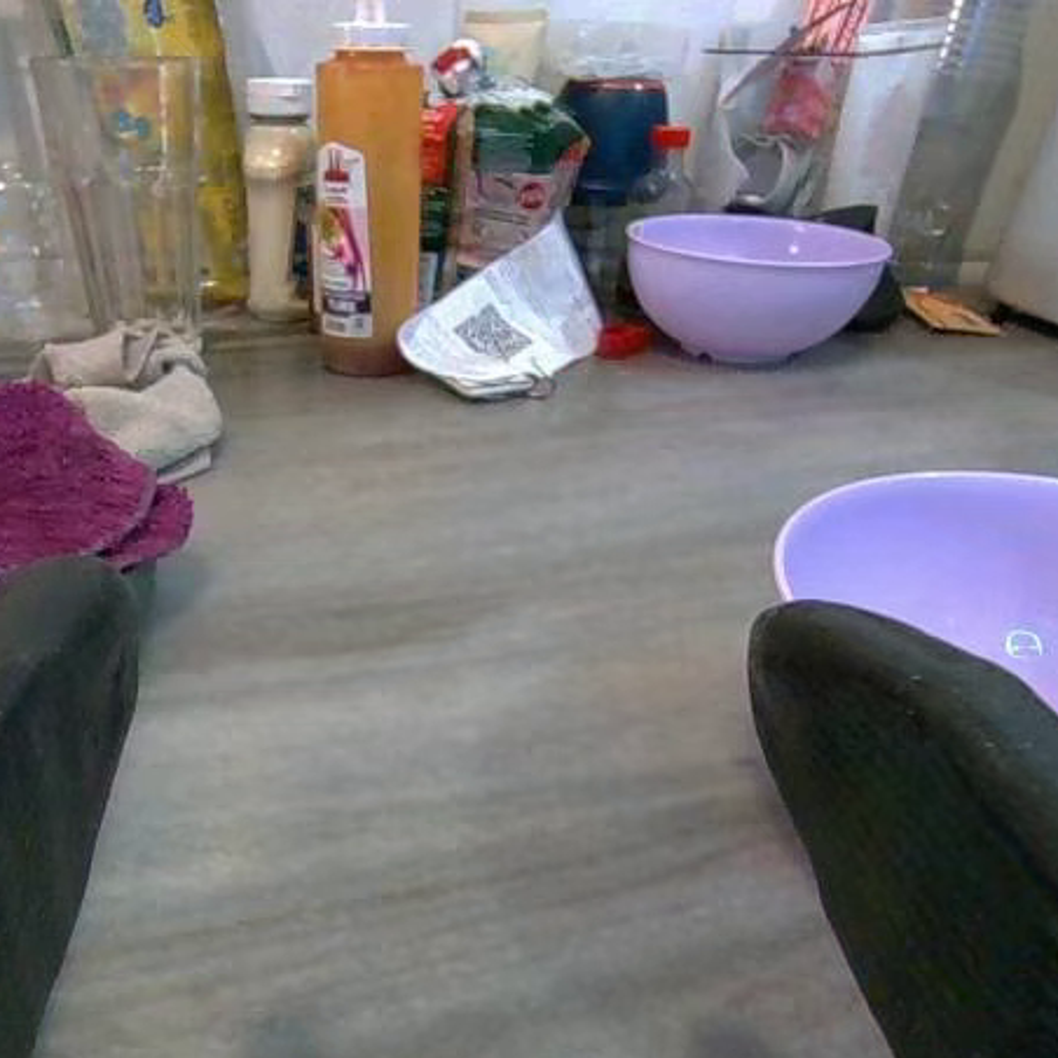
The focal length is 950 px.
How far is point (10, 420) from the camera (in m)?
0.290
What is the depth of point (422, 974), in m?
0.183
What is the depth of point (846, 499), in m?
0.232
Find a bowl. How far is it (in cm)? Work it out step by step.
Position in the image: (743, 286)
Endpoints: (635, 290), (871, 290)
Span in the image = 871 - 635 = 236 px
True span ≈ 12.0 cm
Depth = focal length * true span / span in the image = 950 * 12.0 / 236 = 48.3 cm
